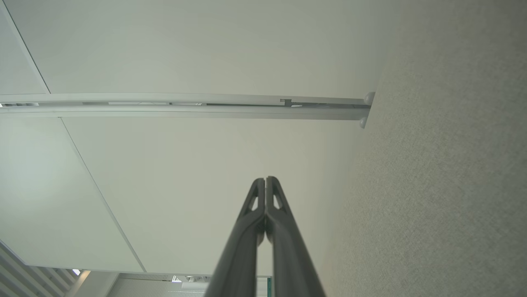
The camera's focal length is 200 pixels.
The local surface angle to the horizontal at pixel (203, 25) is 88°.
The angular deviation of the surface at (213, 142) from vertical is 2°.
